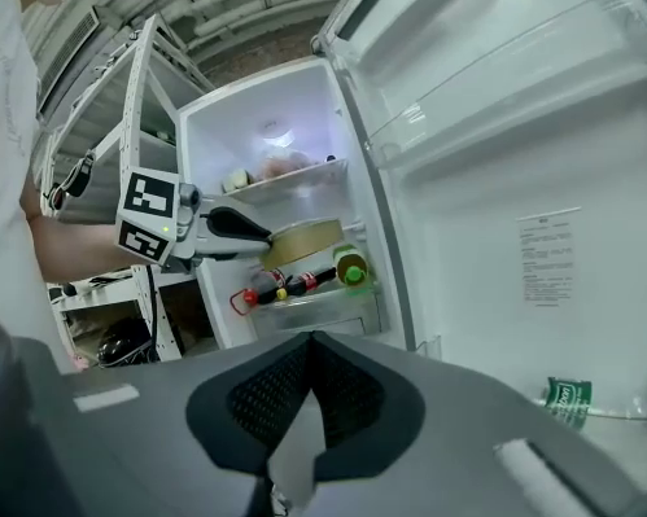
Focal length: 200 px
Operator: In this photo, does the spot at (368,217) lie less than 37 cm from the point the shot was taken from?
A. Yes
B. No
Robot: B
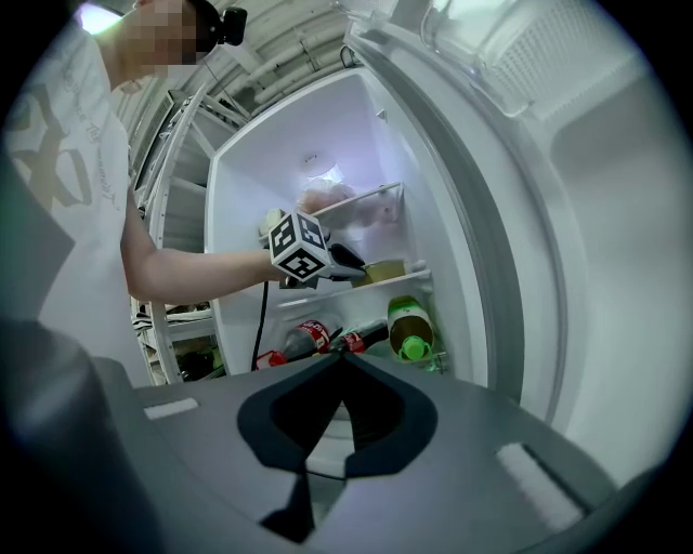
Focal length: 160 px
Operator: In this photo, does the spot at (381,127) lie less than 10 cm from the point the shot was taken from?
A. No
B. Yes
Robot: A
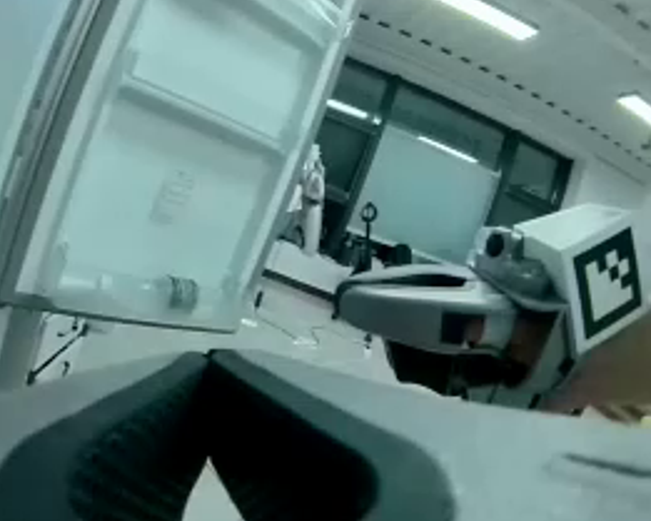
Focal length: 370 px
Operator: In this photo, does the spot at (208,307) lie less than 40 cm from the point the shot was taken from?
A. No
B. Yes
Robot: A
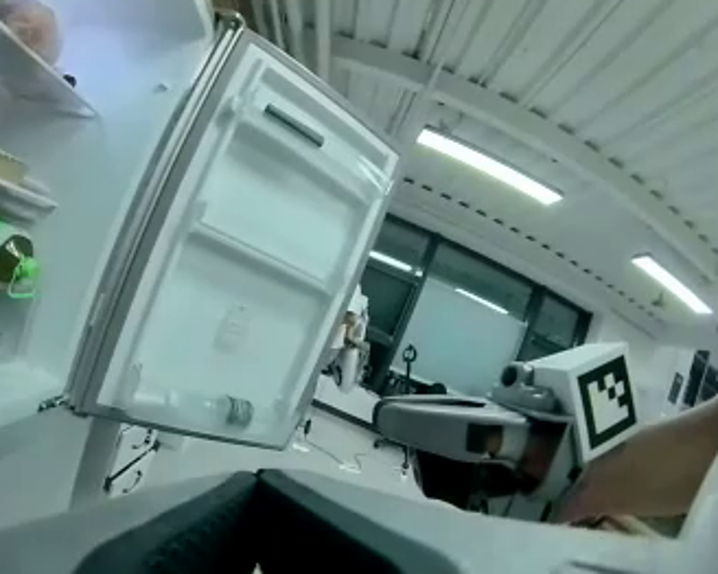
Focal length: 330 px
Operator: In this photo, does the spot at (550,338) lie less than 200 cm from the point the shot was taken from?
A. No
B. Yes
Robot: A
